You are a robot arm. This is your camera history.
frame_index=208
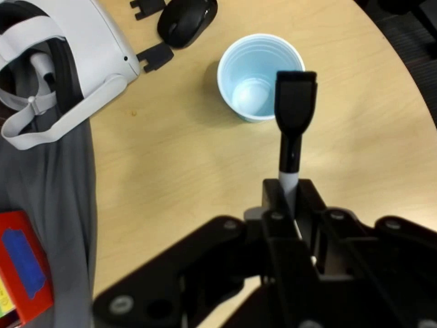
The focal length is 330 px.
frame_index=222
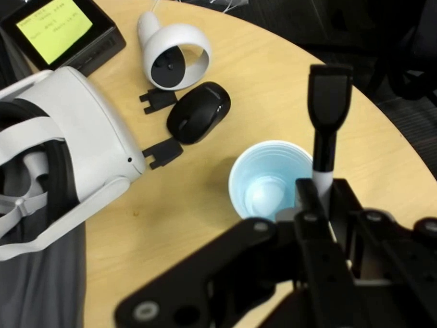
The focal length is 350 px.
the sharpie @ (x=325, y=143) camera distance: 159 mm
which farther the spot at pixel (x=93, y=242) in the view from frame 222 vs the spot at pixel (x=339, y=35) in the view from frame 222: The spot at pixel (x=339, y=35) in the view from frame 222
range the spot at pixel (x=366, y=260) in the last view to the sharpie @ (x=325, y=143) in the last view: 61 mm
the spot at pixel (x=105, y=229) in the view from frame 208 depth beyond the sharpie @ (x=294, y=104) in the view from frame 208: 321 mm
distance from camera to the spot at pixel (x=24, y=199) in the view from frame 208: 467 mm
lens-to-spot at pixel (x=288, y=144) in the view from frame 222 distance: 361 mm
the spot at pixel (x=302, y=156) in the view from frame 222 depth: 362 mm
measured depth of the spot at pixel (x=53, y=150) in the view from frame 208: 459 mm
